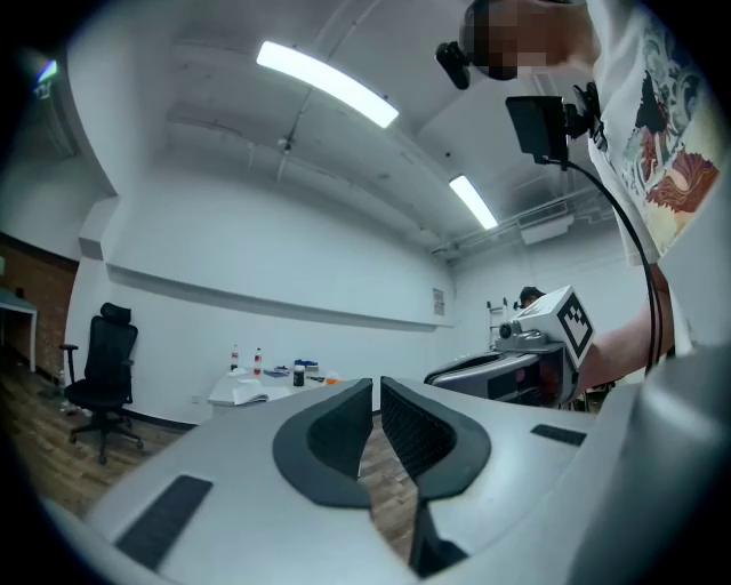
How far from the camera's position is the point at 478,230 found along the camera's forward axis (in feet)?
9.607

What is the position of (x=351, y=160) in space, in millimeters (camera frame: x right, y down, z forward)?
(-276, -1775, 1965)

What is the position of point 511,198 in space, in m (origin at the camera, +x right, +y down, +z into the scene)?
(2.399, -1.645, 2.278)

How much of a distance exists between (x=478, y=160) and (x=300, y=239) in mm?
2636

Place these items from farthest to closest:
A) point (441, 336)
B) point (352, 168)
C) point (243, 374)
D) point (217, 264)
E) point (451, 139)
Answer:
point (441, 336) → point (352, 168) → point (451, 139) → point (217, 264) → point (243, 374)

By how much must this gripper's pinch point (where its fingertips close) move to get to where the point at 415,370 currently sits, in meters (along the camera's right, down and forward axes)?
(0.786, 1.370, 2.859)

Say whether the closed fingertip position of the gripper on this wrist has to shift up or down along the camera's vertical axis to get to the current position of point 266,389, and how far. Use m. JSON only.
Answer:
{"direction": "down", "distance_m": 0.632}

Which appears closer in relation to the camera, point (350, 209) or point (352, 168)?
point (352, 168)

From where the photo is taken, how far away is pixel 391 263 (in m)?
2.883

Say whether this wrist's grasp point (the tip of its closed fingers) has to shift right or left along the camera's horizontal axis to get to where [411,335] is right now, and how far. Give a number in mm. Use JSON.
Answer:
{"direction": "right", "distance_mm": 720}

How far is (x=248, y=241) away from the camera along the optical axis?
1.632 meters

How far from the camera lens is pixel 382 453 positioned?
141.7 cm

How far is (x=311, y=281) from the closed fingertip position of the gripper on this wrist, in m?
2.044

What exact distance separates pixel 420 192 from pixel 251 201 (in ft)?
7.853

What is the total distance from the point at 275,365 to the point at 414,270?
271.7cm

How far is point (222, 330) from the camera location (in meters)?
1.445

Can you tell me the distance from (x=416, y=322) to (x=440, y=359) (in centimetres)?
117.5

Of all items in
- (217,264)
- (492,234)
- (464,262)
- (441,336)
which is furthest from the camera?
(464,262)

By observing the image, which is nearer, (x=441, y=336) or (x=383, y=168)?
(x=383, y=168)

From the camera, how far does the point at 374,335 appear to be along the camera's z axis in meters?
2.588

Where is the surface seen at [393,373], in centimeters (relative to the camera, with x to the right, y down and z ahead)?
(35.4, 130.9, 267.3)

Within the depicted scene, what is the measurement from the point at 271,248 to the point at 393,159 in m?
1.925

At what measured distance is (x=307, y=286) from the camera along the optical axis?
197.2cm

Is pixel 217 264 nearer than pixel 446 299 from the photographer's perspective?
Yes

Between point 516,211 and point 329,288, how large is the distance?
3.614 metres

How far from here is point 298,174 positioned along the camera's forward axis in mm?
1950

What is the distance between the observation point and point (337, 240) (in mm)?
2333
